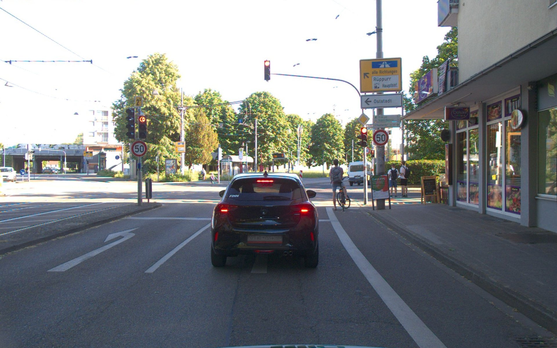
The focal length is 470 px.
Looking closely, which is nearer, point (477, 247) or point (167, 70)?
point (477, 247)

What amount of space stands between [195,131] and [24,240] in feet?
187

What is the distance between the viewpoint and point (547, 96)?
1015 centimetres

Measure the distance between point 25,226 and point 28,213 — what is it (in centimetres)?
401

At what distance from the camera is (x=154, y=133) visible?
2312 inches

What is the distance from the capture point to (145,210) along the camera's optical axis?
1624 centimetres

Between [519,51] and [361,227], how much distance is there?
5.98m

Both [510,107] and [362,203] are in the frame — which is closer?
[510,107]

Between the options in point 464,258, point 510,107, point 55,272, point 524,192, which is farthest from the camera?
point 510,107

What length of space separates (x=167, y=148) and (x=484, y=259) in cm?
5637

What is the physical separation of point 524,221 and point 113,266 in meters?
9.12

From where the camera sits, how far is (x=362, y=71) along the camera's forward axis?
17.6 metres

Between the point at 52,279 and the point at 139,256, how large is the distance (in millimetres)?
1883

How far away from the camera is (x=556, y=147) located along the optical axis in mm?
10624

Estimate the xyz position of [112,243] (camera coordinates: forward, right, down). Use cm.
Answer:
(945, -345, 139)

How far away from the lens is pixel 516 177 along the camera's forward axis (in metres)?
12.3

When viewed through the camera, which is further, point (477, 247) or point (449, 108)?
point (449, 108)

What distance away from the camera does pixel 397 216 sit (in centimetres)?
1389

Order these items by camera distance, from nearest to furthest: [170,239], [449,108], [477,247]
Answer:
1. [477,247]
2. [170,239]
3. [449,108]

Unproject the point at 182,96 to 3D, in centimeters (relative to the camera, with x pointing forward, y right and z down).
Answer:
(5560, -1191, -848)

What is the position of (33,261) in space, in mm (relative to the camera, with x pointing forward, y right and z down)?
(7615, -4052, 1394)

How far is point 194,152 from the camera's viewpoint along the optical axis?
63.2 meters

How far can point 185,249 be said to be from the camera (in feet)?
29.3
